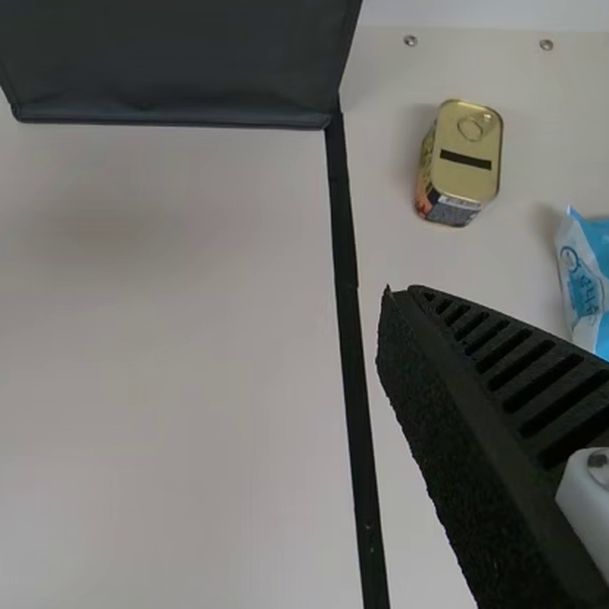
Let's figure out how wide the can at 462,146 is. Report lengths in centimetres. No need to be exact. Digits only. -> 6
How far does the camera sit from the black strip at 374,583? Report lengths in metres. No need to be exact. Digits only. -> 0.38
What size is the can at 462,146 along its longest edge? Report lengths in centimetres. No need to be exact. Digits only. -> 11
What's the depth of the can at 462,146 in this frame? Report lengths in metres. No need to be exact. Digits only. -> 0.48
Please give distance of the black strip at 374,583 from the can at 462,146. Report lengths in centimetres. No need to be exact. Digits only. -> 34
